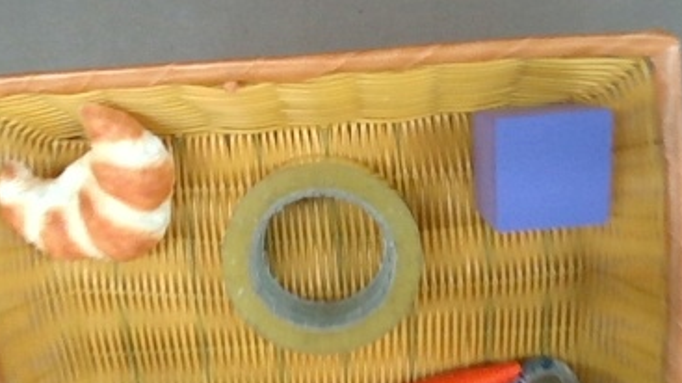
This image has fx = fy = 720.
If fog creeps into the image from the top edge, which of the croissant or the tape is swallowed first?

the croissant

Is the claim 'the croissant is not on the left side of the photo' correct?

no

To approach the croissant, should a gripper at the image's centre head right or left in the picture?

left

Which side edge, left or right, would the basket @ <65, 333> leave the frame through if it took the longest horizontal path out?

right

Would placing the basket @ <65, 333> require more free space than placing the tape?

yes

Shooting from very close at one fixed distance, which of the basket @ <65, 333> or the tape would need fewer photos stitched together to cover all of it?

the tape

